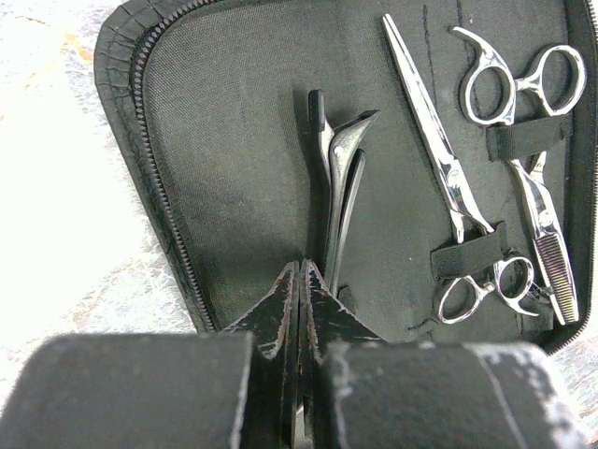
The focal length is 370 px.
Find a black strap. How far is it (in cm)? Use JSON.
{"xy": [524, 139], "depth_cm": 16.4}
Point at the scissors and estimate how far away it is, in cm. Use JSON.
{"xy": [449, 173], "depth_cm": 16.3}
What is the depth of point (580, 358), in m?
0.253
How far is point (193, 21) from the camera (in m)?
0.119
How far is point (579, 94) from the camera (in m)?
0.165
